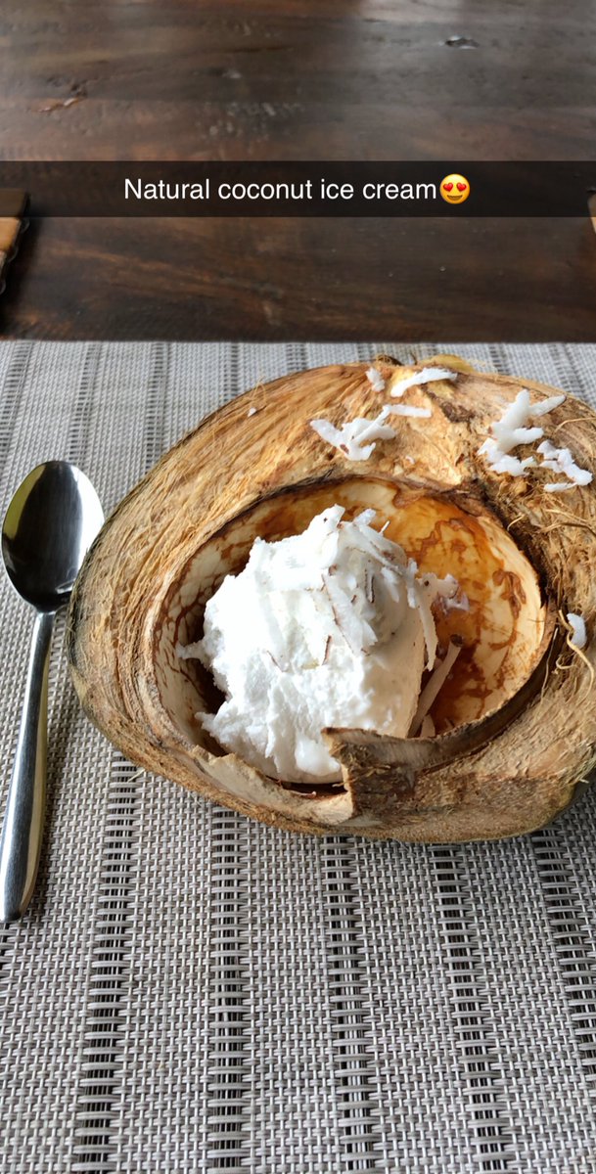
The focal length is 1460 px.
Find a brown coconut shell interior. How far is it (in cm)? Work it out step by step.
Pixel: (427, 540)
Endpoints: (163, 604), (540, 589)
Size in pixels = √((540 - 163)² + (604 - 589)²) = 377 px
Real size ≈ 10.2 cm
Depth = focal length · real size / size in pixels = 1460 · 10.2 / 377 = 39.5 cm
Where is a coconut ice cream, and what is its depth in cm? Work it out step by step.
Pixel: (318, 645)
Endpoints: (238, 752), (390, 541)
Size in pixels = √((390 - 238)² + (752 - 541)²) = 260 px
Real size ≈ 6.6 cm
Depth = focal length · real size / size in pixels = 1460 · 6.6 / 260 = 37.1 cm
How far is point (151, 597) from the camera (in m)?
0.38
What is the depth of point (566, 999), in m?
0.37
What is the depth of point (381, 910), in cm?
38.7
